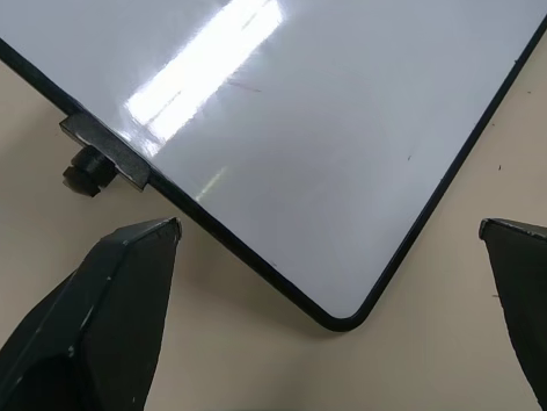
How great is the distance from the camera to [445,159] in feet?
0.629

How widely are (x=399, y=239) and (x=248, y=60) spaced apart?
0.295 ft

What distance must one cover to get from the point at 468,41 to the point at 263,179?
12.1cm

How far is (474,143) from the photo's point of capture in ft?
0.648

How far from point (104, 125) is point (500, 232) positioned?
119 mm

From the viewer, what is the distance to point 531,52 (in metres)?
0.215

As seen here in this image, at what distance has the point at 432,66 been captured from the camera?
0.196m

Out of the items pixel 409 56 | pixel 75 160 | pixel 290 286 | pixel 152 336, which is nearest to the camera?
pixel 152 336

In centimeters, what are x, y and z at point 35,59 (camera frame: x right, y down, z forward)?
(-7.4, -4.5, 14.3)

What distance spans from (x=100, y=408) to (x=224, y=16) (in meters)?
0.141

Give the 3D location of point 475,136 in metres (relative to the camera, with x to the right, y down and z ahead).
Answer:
(0.090, -0.031, 0.198)

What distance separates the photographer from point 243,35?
0.168 metres

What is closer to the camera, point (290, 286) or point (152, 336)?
point (152, 336)

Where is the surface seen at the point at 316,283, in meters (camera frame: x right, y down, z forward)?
(0.016, 0.029, 0.167)

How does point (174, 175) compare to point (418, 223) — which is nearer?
point (174, 175)

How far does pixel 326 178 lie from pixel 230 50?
5.9 centimetres

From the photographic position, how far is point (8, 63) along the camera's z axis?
5.52 inches

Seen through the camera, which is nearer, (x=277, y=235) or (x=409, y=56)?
(x=277, y=235)

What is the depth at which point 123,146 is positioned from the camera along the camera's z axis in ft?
0.485

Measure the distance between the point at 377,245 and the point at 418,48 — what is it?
8.9cm

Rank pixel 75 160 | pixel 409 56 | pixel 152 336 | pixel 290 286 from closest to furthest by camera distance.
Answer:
1. pixel 152 336
2. pixel 75 160
3. pixel 290 286
4. pixel 409 56

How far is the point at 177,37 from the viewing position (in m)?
0.159

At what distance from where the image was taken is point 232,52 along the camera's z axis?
16.6cm
